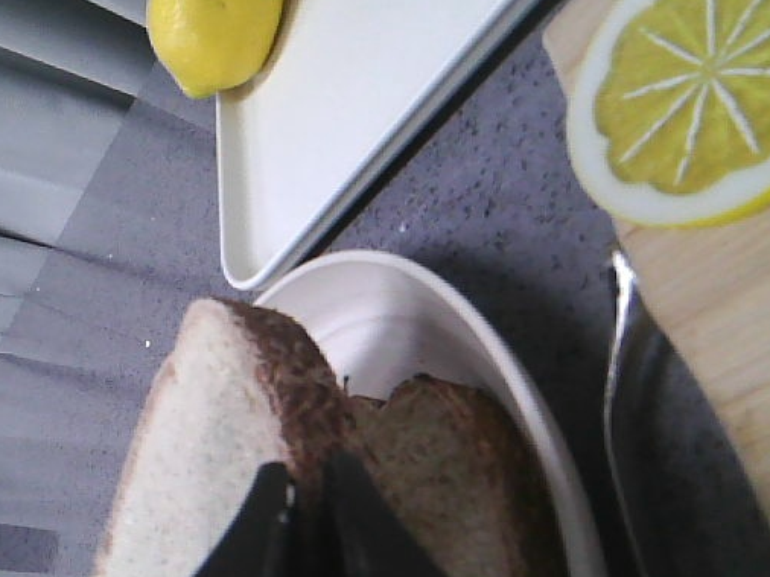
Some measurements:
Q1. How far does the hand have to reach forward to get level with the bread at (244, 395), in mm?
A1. 36

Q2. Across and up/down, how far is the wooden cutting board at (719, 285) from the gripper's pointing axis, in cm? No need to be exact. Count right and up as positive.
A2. +7, +3

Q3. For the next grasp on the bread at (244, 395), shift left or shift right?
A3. left

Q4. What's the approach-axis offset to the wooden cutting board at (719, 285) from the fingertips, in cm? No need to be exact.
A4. 2

